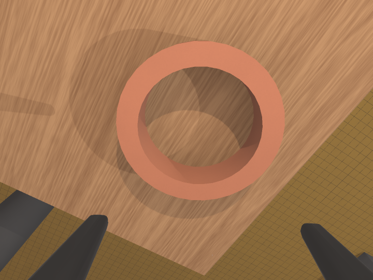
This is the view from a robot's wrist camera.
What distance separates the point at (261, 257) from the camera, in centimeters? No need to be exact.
138
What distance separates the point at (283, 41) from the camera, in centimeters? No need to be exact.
15
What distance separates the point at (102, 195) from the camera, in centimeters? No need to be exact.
20
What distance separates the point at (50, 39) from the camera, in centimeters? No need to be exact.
15
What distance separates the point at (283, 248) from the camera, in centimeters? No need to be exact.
135
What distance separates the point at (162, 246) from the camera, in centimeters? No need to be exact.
22
